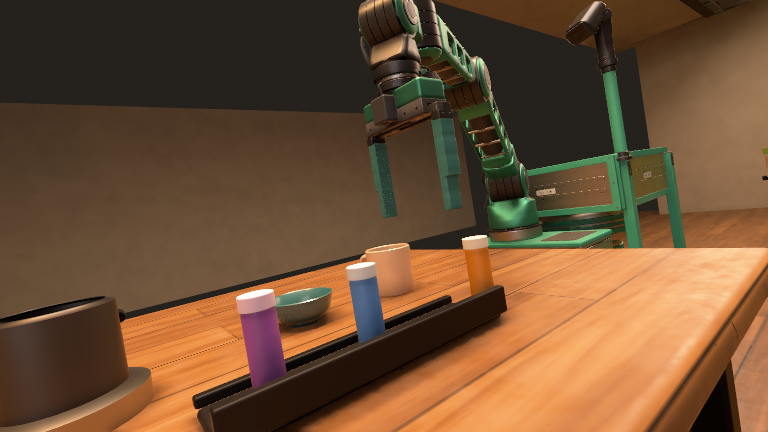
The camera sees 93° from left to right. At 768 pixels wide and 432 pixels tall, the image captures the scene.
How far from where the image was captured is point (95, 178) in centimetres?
550.9

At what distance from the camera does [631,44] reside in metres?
6.681

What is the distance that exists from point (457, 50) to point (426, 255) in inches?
24.20

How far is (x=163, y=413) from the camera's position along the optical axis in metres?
0.373

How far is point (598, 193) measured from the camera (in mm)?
1128

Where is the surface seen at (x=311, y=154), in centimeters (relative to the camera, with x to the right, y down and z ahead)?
(-152.4, -129.3, 767.4)

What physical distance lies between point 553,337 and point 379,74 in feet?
1.308

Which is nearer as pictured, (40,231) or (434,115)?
(434,115)

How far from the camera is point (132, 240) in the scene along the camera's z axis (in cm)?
572.1

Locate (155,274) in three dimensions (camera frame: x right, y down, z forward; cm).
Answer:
(-367.3, 94.0, 586.7)

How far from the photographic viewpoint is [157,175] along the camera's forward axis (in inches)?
235.84

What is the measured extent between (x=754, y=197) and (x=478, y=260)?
7712mm

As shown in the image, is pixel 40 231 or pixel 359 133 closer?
pixel 40 231

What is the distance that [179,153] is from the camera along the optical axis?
6.207 m

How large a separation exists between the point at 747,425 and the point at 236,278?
21.751ft

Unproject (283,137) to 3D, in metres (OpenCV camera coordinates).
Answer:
(-2.020, -1.578, 7.335)

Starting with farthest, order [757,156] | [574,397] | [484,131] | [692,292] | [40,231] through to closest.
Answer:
[757,156] → [40,231] → [484,131] → [692,292] → [574,397]

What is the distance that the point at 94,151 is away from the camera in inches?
217.62

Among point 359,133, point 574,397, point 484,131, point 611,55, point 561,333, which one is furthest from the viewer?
point 359,133

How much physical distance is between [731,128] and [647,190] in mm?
6667

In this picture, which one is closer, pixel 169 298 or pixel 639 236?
pixel 639 236

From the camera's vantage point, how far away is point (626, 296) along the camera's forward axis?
19.38 inches

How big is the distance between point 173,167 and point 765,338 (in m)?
7.090
